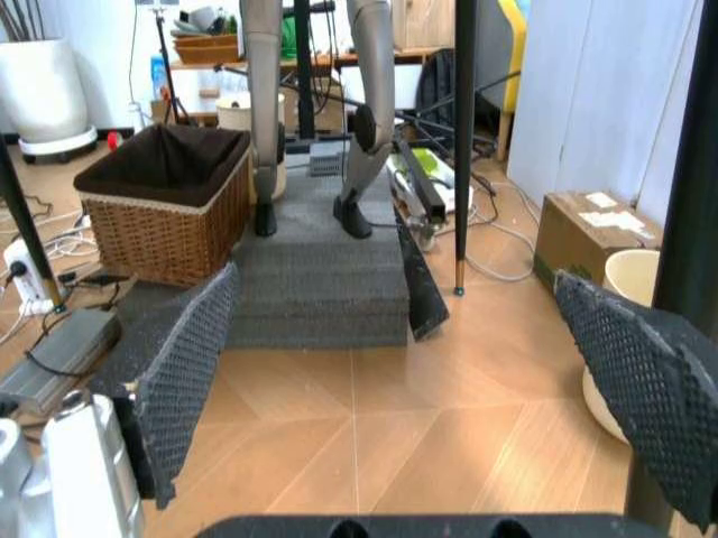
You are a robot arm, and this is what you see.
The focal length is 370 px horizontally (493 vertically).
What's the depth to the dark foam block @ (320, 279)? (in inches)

41.9in

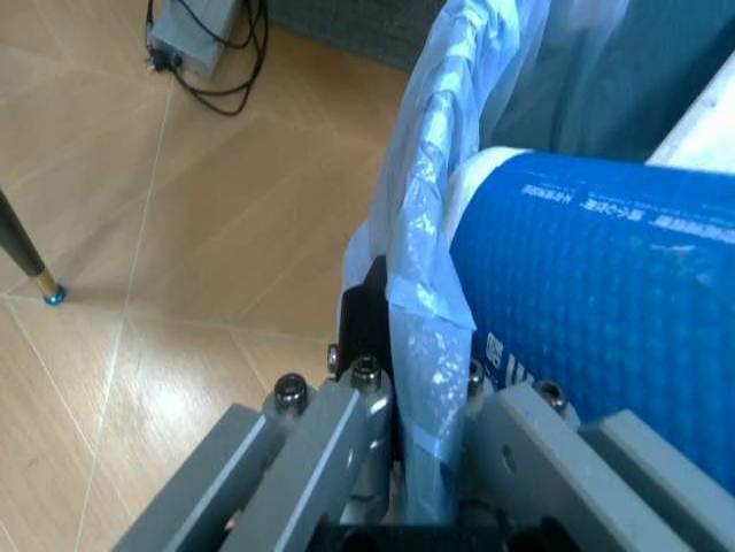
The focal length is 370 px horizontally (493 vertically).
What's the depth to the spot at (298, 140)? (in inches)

37.5in

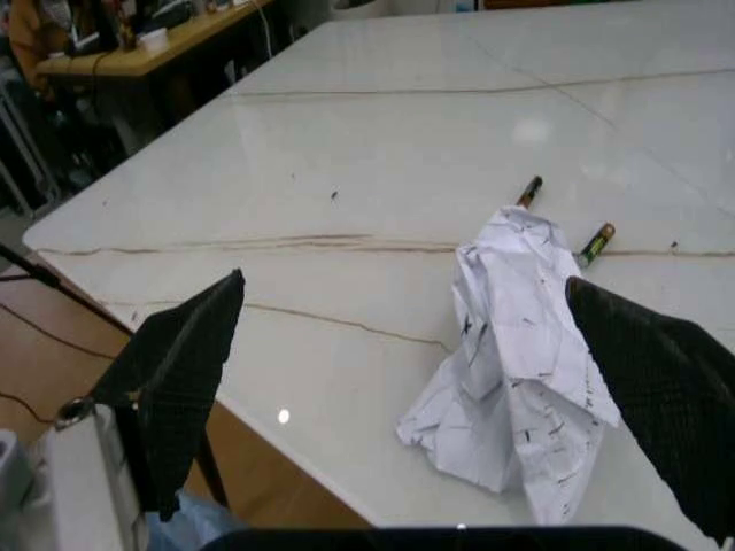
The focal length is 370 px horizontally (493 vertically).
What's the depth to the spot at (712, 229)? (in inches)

12.4in

